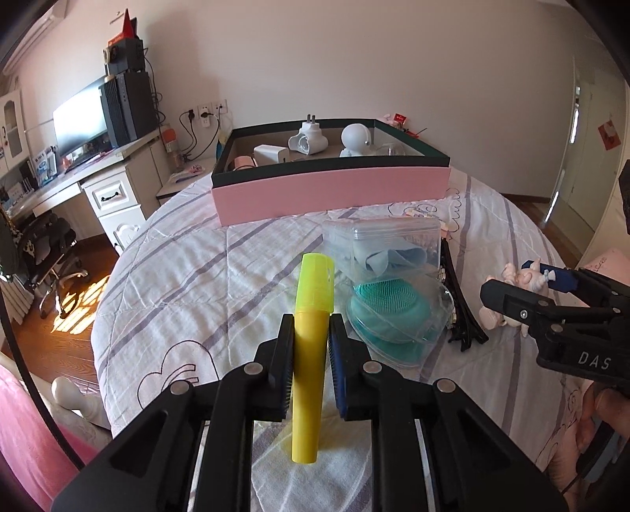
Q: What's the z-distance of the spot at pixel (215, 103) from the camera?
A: The estimated depth of the spot at pixel (215, 103) from the camera is 108.0 cm.
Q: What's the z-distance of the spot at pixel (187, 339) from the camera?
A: The estimated depth of the spot at pixel (187, 339) from the camera is 14.4 cm.
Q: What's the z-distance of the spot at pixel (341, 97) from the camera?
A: The estimated depth of the spot at pixel (341, 97) from the camera is 116.8 cm.
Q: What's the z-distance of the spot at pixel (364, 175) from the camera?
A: The estimated depth of the spot at pixel (364, 175) from the camera is 24.3 cm.
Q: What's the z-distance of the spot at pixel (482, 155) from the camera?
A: The estimated depth of the spot at pixel (482, 155) from the camera is 146.9 cm.
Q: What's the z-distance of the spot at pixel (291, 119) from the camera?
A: The estimated depth of the spot at pixel (291, 119) from the camera is 122.4 cm.
